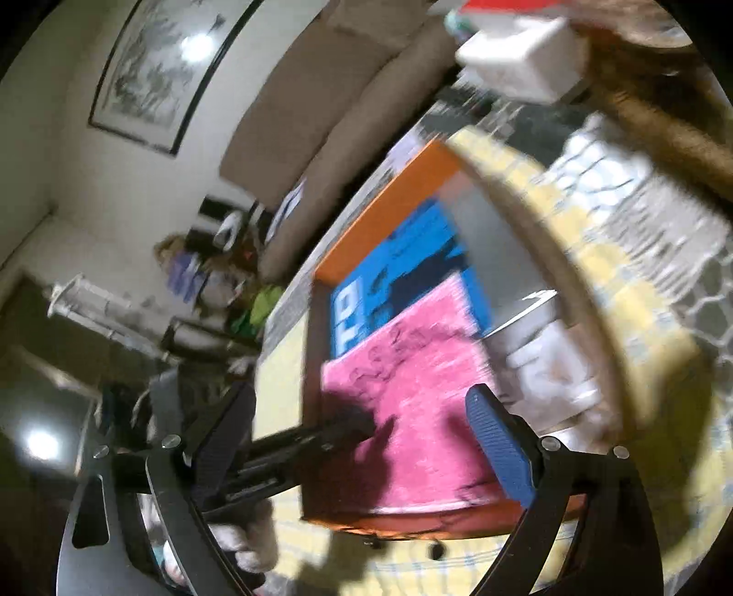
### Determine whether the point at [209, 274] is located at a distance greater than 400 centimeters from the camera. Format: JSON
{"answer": false}

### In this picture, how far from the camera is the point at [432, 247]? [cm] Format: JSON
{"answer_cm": 24.1}

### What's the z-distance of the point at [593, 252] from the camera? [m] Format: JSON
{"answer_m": 0.165}

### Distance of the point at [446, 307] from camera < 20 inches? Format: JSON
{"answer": true}

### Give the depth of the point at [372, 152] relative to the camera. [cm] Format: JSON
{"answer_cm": 93.6}

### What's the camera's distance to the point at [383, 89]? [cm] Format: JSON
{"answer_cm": 87.5}

